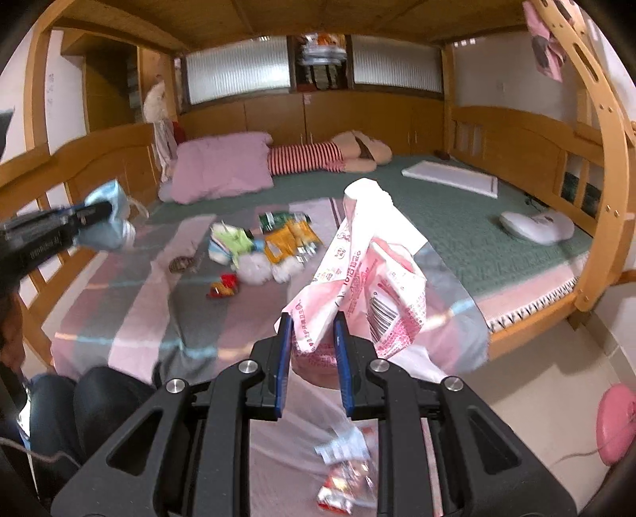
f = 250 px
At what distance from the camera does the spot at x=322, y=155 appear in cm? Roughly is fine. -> 123 cm
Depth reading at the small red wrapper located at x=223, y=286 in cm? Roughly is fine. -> 45 cm
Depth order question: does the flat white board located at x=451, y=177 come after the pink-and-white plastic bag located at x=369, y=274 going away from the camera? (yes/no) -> yes
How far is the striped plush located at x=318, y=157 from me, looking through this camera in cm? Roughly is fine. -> 123 cm
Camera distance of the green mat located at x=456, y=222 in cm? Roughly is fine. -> 68 cm
